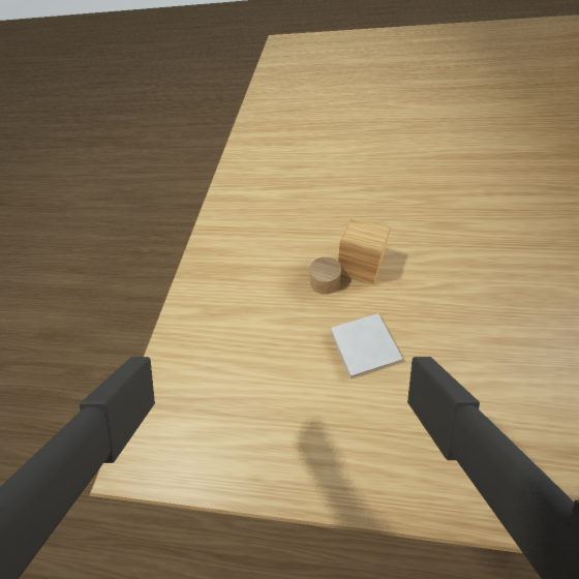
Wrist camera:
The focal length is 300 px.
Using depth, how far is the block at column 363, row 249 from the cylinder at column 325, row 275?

44 mm.

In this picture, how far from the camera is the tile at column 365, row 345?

263 mm.

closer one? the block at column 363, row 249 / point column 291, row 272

The block at column 363, row 249.

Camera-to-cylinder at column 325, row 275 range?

293 mm.

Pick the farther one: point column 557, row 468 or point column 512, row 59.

Point column 512, row 59.

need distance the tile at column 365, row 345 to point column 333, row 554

742 mm.

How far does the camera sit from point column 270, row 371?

265 mm.

